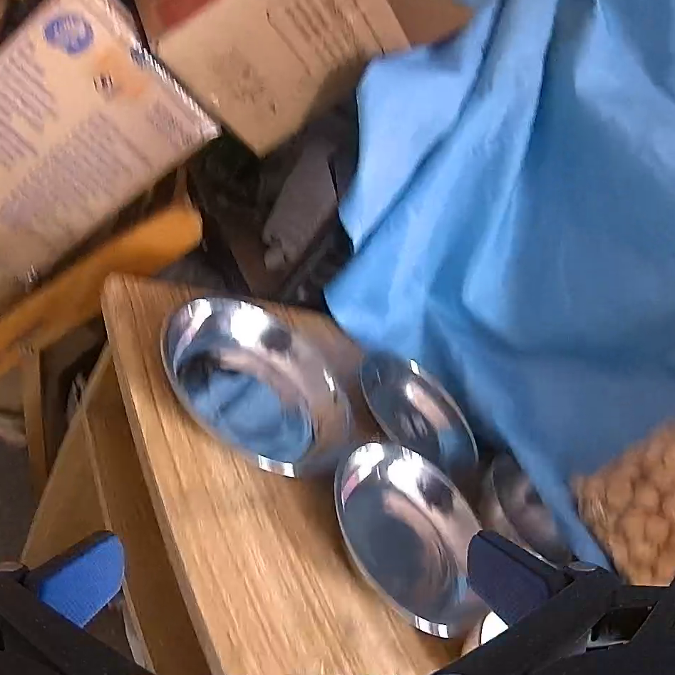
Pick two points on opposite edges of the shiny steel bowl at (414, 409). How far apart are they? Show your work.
True span: about 15.7 cm
Edges: (366, 356), (468, 470)
Apparent span = sqrt((468 - 366)^2 + (470 - 356)^2) = 153 px
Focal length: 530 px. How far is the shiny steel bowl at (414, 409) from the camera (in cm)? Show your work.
Distance = focal length * true span / apparent span = 530 * 15.7 / 153 = 54.4 cm
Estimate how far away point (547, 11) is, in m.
0.374
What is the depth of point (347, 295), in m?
0.567
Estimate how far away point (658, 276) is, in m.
0.410
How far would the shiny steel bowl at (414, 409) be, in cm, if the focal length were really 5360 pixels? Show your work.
Distance = focal length * true span / apparent span = 5360 * 15.7 / 153 = 550.0 cm
